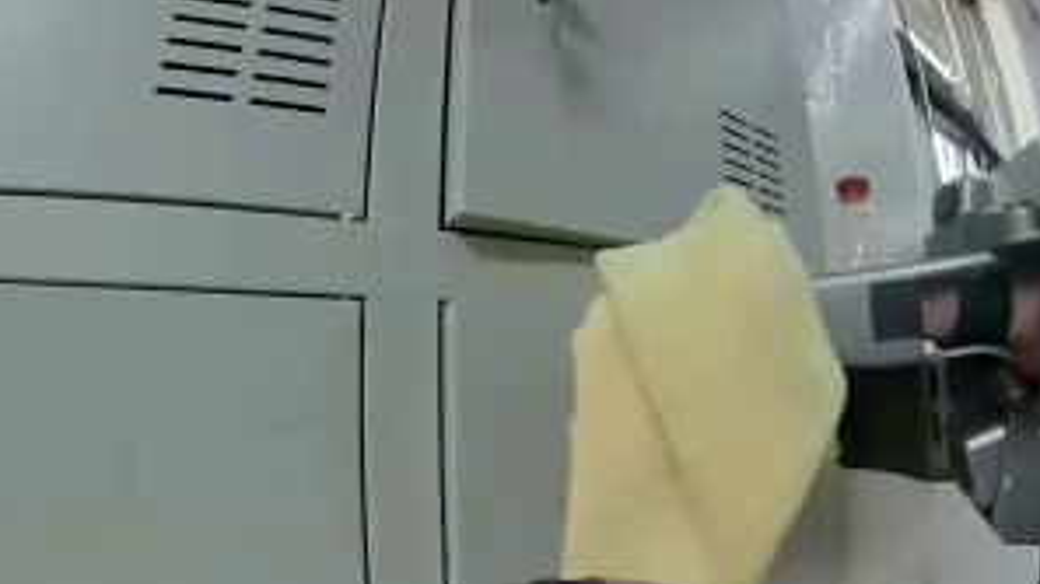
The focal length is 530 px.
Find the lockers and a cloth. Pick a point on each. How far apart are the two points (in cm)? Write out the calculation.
Lockers: at (96, 99), depth ~ 15.0 cm
Cloth: at (695, 400), depth ~ 15.7 cm
Gap across the image ~ 23.6 cm
Depth gap = 15.7 - 15.0 = 0.7 cm
Straight-line distance = sqrt(gap across the image**2 + depth gap**2) = sqrt(23.6**2 + 0.7**2) = 23.6 cm
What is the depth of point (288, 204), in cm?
18.6
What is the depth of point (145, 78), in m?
0.160
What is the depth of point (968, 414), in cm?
16.5
